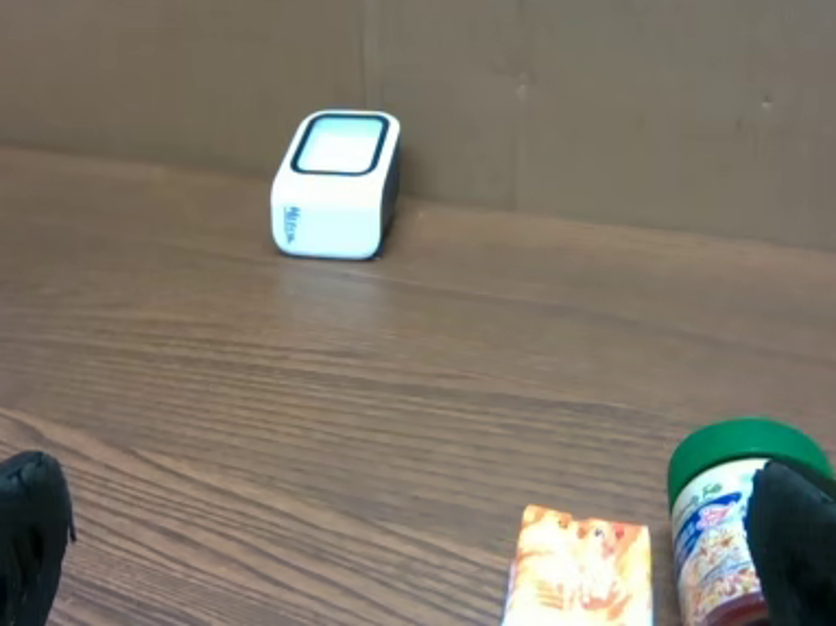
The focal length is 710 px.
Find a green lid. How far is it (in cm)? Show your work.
Location: (736, 439)
Opposite edges: (668, 469), (812, 442)
Size in the image = sqrt((812 - 668)^2 + (469 - 442)^2) = 147 px
Real size ≈ 5.6 cm
Distance from the camera = focal length * real size / size in the image = 710 * 5.6 / 147 = 27.0 cm
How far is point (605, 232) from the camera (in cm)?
60.4
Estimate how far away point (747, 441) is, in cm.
27.5
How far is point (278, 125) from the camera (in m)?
0.719
